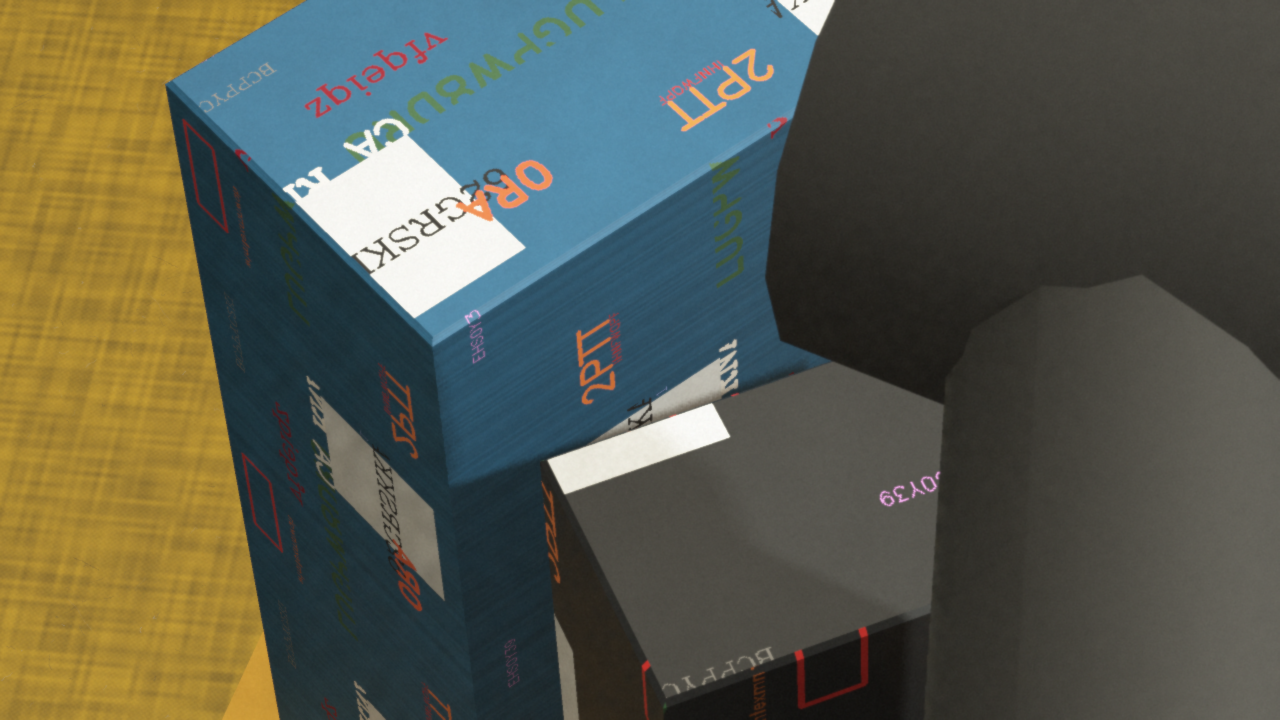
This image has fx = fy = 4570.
The surface at (x=254, y=4) appears at a camera distance of 1.929 metres.
From the lens, the surface at (x=915, y=650) is about 0.573 metres away.
Taking depth into account, the surface at (x=723, y=529) and the surface at (x=915, y=650) are 0.029 metres apart.
